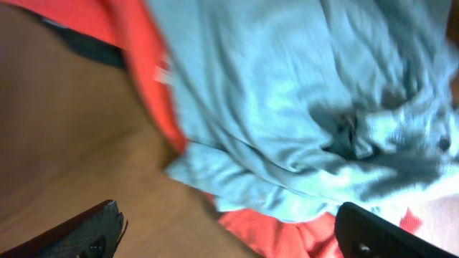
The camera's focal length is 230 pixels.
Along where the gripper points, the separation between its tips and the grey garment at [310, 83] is 181mm.
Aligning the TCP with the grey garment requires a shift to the right.
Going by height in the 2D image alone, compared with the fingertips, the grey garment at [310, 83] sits higher.
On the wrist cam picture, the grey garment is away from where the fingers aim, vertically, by 10mm up.
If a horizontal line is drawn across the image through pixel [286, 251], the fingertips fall above it.
